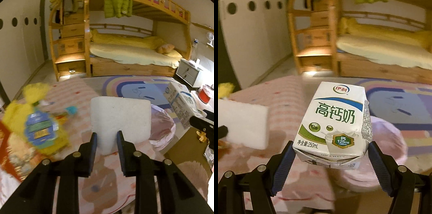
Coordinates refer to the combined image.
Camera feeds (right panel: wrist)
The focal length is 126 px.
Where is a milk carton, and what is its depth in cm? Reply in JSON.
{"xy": [334, 124], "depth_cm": 12.8}
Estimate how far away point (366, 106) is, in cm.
14.6
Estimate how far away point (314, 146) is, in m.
0.109
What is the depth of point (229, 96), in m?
0.244
